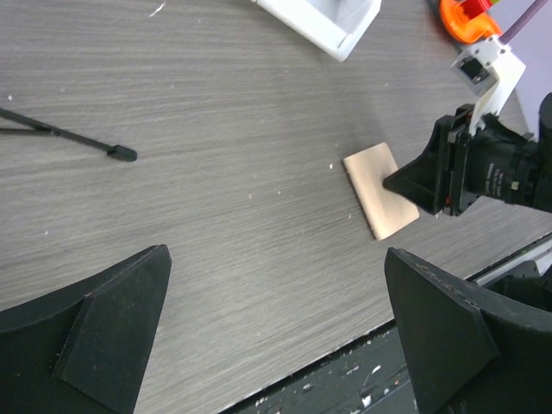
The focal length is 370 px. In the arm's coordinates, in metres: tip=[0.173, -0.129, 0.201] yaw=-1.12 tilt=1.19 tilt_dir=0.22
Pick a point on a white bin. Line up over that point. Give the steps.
White bin: at (332, 34)
Spot straight below the gripper: (161, 281)
Offset right in the image ≈ 0.156 m
Offset up in the image ≈ 0.278 m
Image right, in the arm's axes = (cos(yaw), sin(yaw)) = (cos(-1.12), sin(-1.12)) = (0.436, -0.900)
Image up, in the arm's axes = (-sin(yaw), cos(yaw)) = (0.900, 0.436)
Move = offset right * image right + offset up * image up = 0.156 * (0.436, -0.900) + 0.278 * (0.900, 0.436) = (0.318, -0.019) m
New position = tip + move = (0.173, -0.129) + (0.318, -0.019) = (0.491, -0.148) m
Length of the move = sqrt(0.318^2 + (-0.019)^2) = 0.319 m
Already lined up (within 0.02 m)? 0.319 >= 0.02, so no
